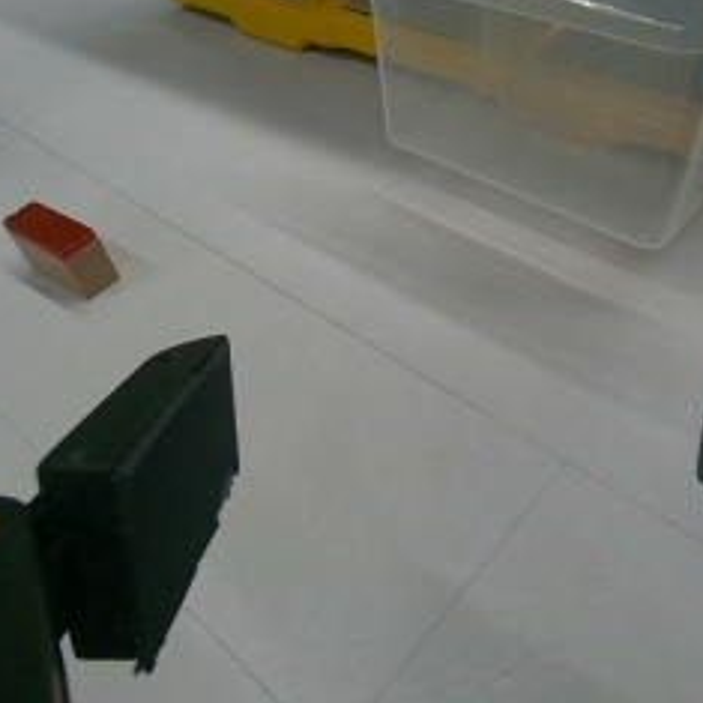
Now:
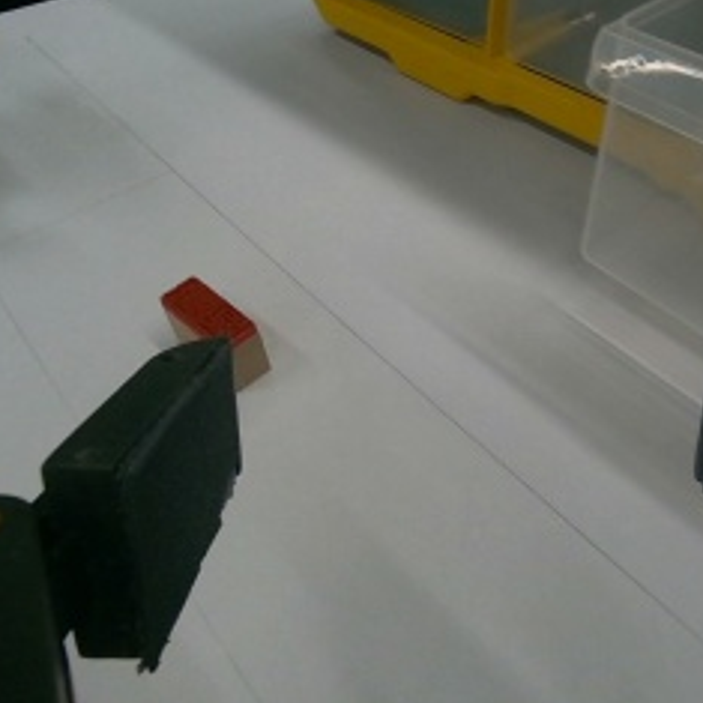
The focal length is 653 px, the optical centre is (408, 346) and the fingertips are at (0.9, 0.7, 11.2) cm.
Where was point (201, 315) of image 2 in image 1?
[42, 230]
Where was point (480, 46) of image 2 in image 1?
out of view
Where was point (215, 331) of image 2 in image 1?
[55, 240]
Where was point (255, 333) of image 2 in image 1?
[96, 243]
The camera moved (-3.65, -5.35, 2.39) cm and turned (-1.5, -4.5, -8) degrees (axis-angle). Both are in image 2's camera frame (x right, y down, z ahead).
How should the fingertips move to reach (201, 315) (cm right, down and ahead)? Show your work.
In image 1: (42, 230)
Lens distortion: small
Corrected for the turn = (42, 230) rotated by (1.5, 4.5, 8) degrees = (125, 172)
Disparity in y = 172 - 315 = -143 px
Pixels from centre = 172 - 346 = -174 px
Depth = (focal length · move down - pixels from centre · move ahead) / disparity = (653 · (-5.35) - (-174) · 2.39) / (-143) = (-3493.55 - (-415.86)) / (-143) = -3077.69 / (-143) = 21.5 cm
Right of the camera = (x - centre x) · depth / focal length = (201 - 408) · 21.5 / 653 = -6.8 cm
Down from the camera = (y - centre y) · depth / focal length = (315 - 346) · 21.5 / 653 = -1.0 cm
Offset = (right, down, depth) - fingertips = (-6.8, -1.0, 21.5) - (0.9, 0.7, 11.2) = (-7.7, -1.7, 10.3) cm
Is that point where the fingertips would close? no
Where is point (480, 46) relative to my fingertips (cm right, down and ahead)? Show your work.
In image 1: out of view, so can't triangulate
Estimated depth ≈ 32.9 cm
Right of the camera = (x - centre x) · depth / focal length = (480 - 408) · 32.9 / 653 = 3.6 cm
Down from the camera = (y - centre y) · depth / focal length = (46 - 346) · 32.9 / 653 = -15.1 cm
Offset = (right, down, depth) - fingertips = (3.6, -15.1, 32.9) - (0.9, 0.7, 11.2) = (2.7, -15.8, 21.7) cm
Is that point where the fingertips would close? no
